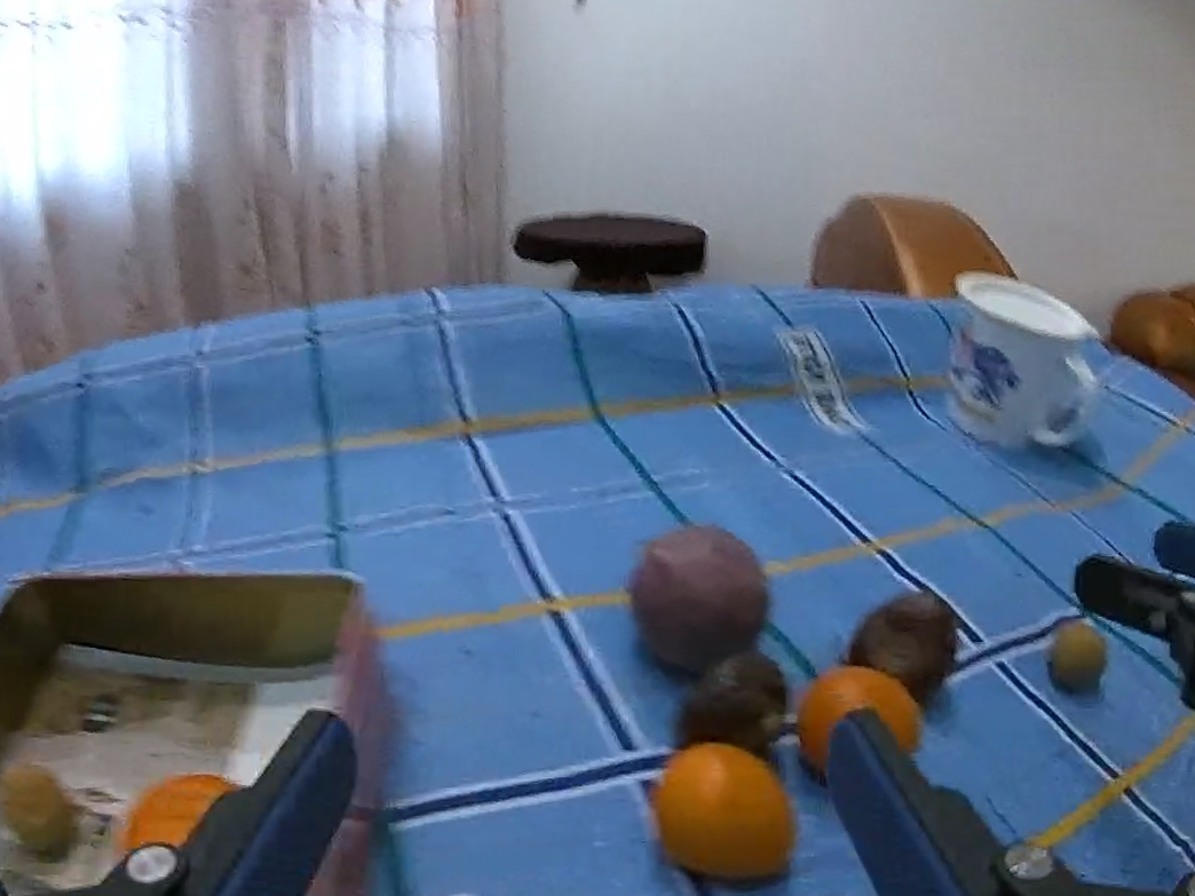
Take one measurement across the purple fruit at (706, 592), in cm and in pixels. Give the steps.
Physical size ~ 4.7 cm
Edge pixels: (635, 628), (761, 565)
Size in the image = sqrt((761 - 635)**2 + (628 - 565)**2) = 141 px
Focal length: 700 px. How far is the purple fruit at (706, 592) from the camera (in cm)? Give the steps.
Distance = focal length * physical size / size in the image = 700 * 4.7 / 141 = 23.3 cm
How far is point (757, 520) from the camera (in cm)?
32.5
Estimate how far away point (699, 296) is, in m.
0.452
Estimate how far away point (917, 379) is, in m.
0.464
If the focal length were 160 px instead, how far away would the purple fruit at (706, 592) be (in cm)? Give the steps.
Distance = focal length * physical size / size in the image = 160 * 4.7 / 141 = 5.3 cm
